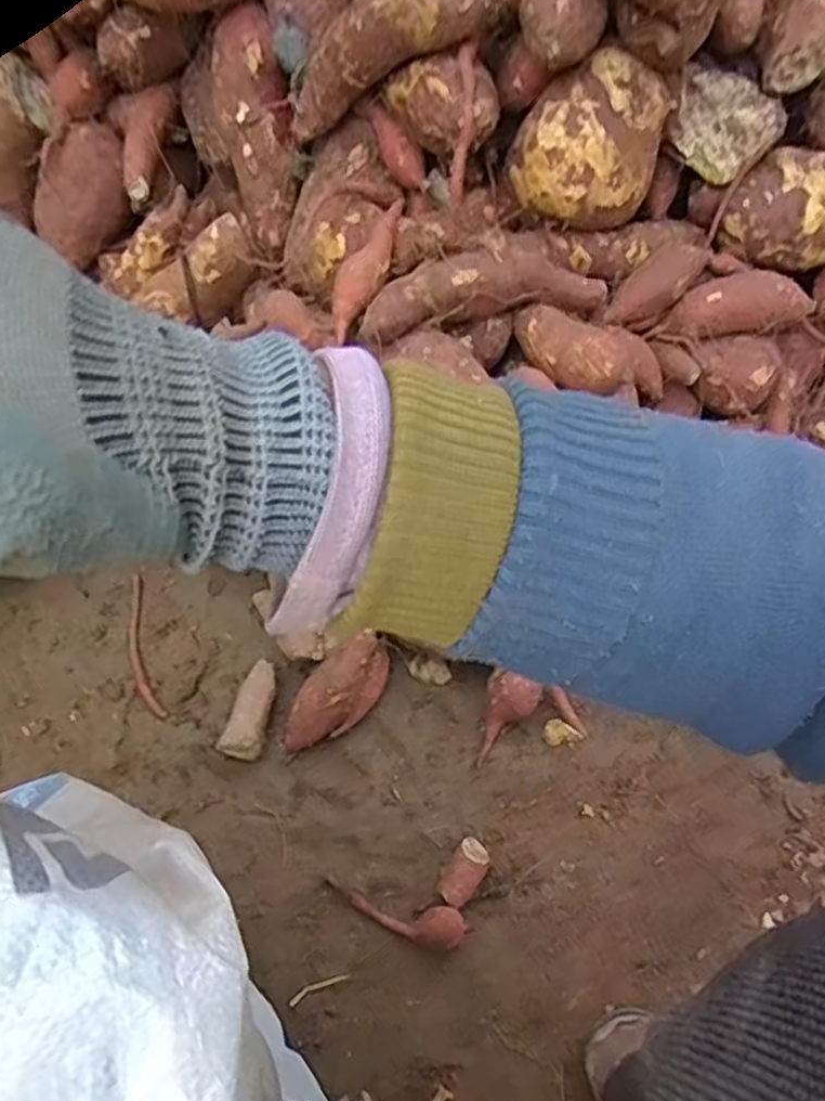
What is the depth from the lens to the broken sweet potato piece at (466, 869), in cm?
56.4
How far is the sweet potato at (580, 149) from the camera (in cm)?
49.3
